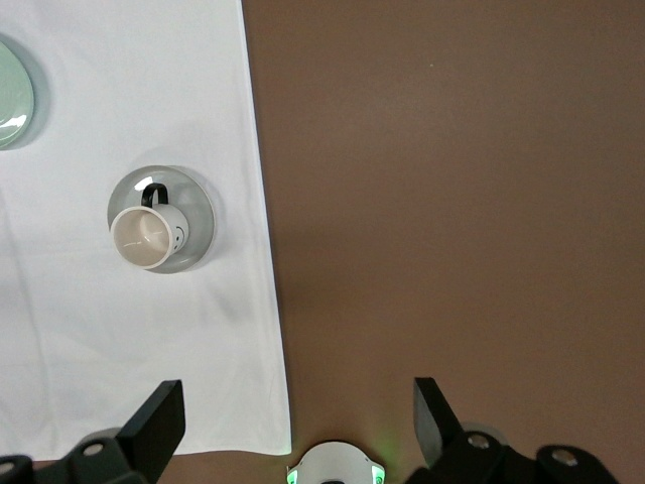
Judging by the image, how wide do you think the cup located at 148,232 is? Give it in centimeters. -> 11.0
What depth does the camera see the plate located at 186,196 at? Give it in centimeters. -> 65.1
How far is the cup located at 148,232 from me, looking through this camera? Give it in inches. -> 24.7
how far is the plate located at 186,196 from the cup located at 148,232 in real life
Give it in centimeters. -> 8.5
